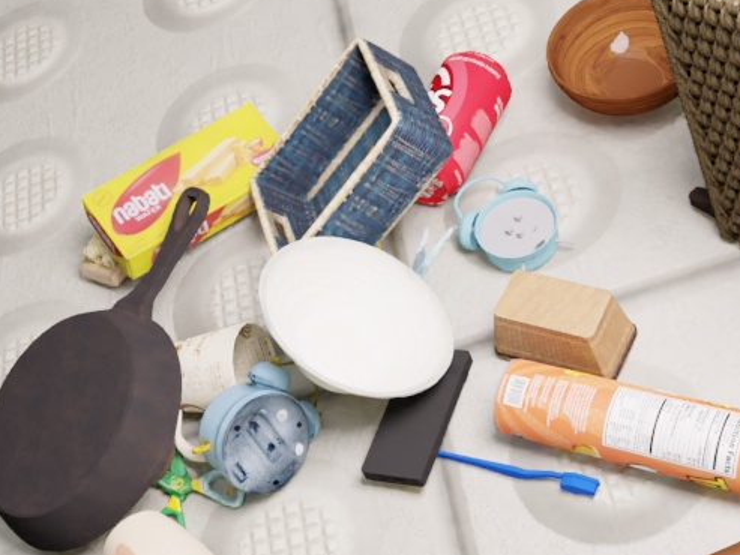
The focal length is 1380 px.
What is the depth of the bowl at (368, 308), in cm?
117.5
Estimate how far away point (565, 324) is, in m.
1.117
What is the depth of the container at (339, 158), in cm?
125.4
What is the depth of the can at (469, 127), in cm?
130.4
